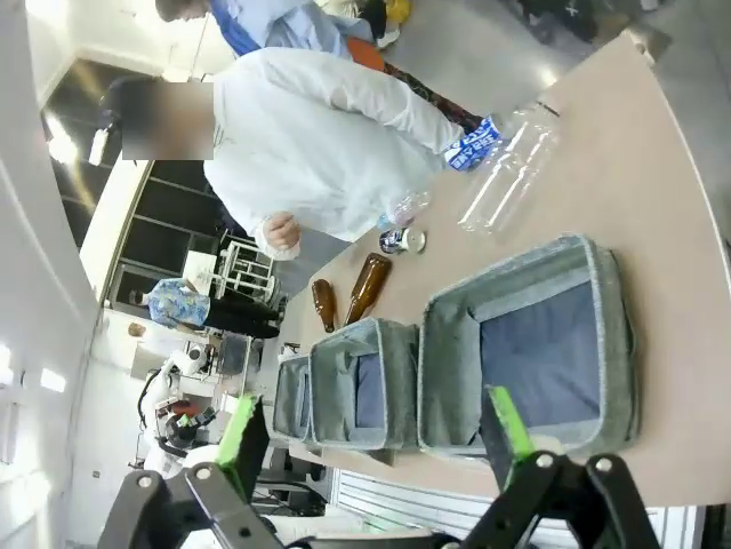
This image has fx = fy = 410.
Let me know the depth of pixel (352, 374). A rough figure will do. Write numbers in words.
Ninety-one centimetres
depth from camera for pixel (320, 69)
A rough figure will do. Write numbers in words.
Eighty-five centimetres
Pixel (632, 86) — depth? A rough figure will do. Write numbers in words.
Forty-two centimetres
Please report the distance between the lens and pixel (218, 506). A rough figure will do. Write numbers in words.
Nine centimetres
